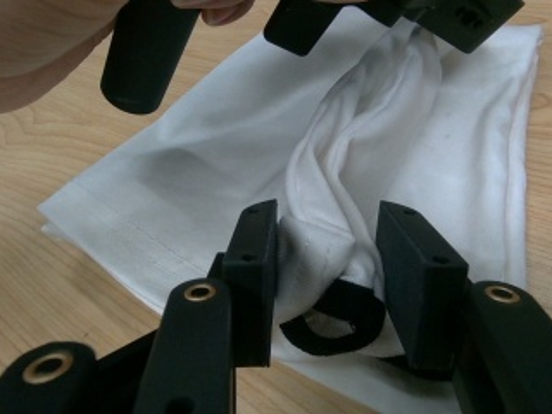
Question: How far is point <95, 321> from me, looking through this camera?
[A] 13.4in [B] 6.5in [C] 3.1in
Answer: [B]

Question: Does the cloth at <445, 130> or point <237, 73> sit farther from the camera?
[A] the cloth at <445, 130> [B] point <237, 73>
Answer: [B]

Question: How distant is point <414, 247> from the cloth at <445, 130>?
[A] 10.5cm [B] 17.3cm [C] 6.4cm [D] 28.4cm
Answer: [A]

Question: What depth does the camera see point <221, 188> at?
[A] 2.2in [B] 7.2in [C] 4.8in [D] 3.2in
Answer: [B]

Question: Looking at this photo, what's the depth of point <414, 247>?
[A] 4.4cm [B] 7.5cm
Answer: [B]

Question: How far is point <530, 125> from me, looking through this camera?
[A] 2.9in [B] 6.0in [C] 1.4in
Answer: [B]

